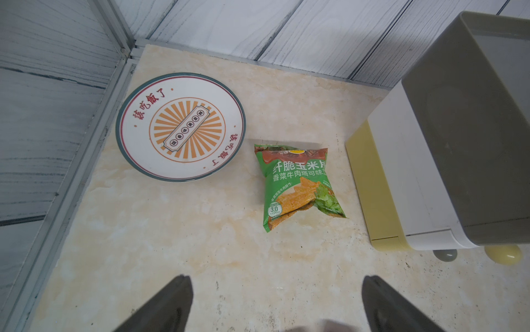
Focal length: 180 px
**Still short of the green snack packet seen at (x=293, y=168) after the jaws advance 7.9 centimetres straight ahead?**
Yep

**Which way is the green snack packet seen at (x=293, y=168) from the gripper, left or right?**
Right

**How far does the hand need to go straight ahead to be even with the patterned plate seen at (x=181, y=123)? Write numbers in words.**
Twenty-six centimetres

**As seen by the hand camera, should the hand move up or down to line up on the patterned plate seen at (x=181, y=123)?**
Up

**Please report the left/right offset of the patterned plate seen at (x=181, y=123) from the gripper. Write numbers in words.**
Sixteen centimetres to the left

